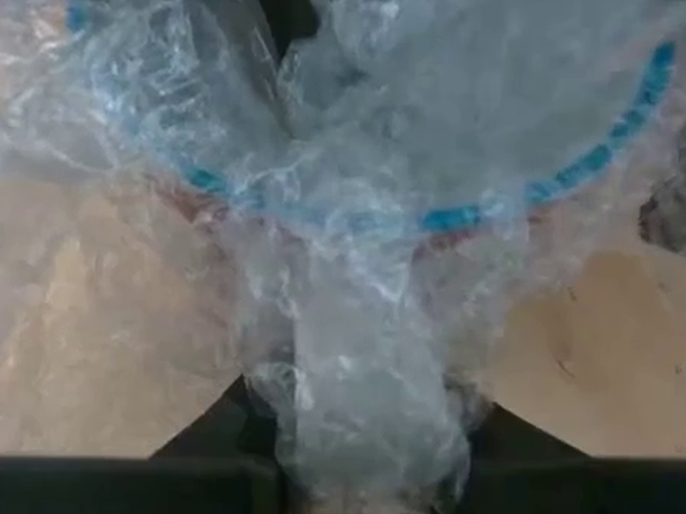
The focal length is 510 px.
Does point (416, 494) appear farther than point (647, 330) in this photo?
No

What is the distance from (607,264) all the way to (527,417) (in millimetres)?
66

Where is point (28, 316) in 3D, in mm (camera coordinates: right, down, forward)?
(-95, 18, 142)

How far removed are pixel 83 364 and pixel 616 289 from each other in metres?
0.172

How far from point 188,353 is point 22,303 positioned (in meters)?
0.054

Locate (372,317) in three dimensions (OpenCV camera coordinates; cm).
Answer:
(0.4, 0.8, 6.8)

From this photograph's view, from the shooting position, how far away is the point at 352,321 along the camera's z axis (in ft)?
0.223

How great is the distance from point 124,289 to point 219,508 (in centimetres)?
13.2

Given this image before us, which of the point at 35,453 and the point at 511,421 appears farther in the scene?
the point at 35,453

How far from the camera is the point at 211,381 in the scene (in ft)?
0.468

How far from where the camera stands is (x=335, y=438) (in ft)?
0.212

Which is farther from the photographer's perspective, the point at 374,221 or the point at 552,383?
the point at 552,383

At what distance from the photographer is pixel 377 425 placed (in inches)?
2.57

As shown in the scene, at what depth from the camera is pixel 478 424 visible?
68 mm

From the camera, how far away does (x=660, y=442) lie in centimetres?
15.5

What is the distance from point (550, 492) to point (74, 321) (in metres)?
0.140

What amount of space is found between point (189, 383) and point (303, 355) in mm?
87

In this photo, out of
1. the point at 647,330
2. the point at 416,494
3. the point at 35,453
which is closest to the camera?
the point at 416,494

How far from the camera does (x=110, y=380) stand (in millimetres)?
137

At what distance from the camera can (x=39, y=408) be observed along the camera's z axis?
0.130m

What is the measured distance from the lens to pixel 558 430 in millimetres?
152

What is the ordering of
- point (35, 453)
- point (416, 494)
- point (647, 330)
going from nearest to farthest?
point (416, 494), point (35, 453), point (647, 330)

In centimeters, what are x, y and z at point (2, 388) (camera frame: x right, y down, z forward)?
(-9.6, 3.7, 13.1)
